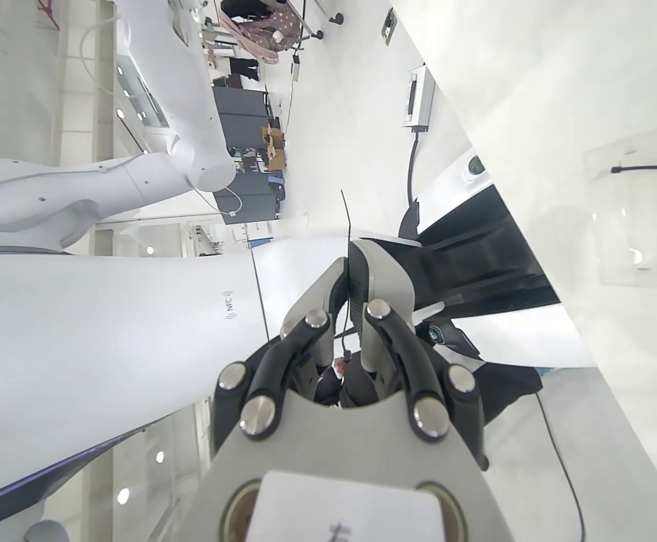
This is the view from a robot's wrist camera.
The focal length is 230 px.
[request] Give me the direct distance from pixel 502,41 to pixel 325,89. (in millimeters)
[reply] 2418 mm
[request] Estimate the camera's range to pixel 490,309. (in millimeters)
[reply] 613 mm
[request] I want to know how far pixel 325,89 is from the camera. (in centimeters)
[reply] 218.1 cm
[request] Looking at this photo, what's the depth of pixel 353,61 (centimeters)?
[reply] 167.1 cm
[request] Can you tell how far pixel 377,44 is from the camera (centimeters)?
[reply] 141.4 cm
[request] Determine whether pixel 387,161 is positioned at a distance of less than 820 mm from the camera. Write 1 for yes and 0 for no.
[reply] 0
